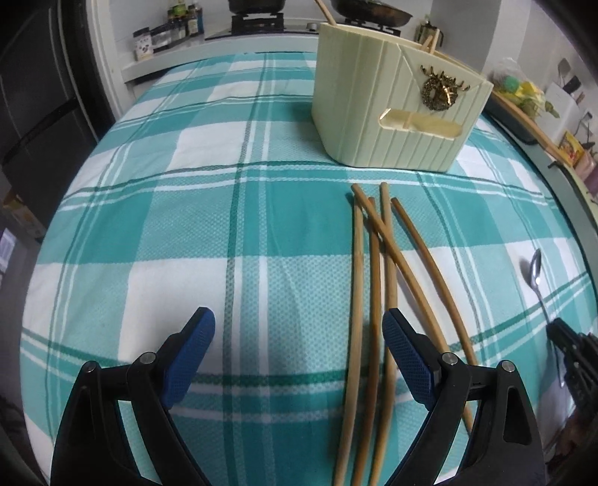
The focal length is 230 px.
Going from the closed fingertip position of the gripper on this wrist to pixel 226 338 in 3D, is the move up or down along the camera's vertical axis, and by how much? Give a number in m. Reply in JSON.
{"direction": "down", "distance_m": 0.018}

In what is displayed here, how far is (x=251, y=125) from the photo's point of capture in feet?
0.770

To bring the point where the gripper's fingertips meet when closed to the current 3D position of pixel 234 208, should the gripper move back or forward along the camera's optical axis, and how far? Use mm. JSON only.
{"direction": "forward", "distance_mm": 39}

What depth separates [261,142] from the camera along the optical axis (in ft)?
0.708

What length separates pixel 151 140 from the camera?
224mm

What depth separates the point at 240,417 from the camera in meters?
0.099

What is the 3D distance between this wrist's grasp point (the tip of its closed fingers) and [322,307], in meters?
0.016

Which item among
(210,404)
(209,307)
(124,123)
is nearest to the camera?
(210,404)

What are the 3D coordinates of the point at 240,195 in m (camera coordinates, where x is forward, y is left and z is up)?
(0.177, 0.045, 0.041)

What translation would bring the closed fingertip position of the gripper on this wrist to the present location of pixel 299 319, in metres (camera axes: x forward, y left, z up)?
(0.000, -0.002, -0.007)

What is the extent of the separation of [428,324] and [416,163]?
159 millimetres

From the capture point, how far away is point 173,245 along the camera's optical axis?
0.152 m

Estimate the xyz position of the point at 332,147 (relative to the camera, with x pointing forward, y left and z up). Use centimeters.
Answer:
(19.9, -3.3, 9.3)

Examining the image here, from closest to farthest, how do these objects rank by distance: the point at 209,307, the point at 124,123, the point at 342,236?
the point at 209,307 → the point at 342,236 → the point at 124,123

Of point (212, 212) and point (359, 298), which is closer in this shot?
point (359, 298)

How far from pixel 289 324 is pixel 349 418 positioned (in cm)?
6.7

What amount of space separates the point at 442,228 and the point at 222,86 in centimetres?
39.0

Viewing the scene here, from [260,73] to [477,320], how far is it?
0.493 m

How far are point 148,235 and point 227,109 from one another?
0.204 metres

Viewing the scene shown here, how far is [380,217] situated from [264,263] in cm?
9.8

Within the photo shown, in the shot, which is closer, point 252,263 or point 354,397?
point 354,397

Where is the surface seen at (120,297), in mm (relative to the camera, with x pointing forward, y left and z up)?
(127, 126, -36)

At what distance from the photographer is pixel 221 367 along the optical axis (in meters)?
0.113

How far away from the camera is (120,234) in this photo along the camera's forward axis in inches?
6.04

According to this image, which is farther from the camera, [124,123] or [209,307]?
[124,123]

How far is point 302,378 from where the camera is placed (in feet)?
0.370

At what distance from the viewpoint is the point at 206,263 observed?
14.6 centimetres
